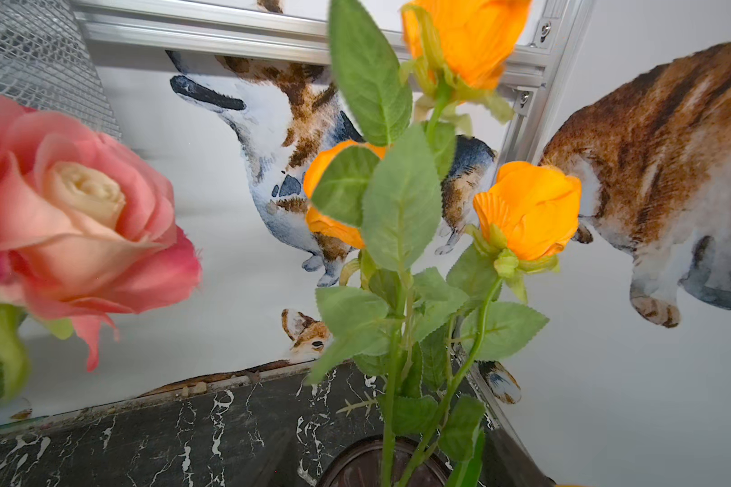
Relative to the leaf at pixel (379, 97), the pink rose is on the left in the image.
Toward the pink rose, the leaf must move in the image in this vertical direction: down.
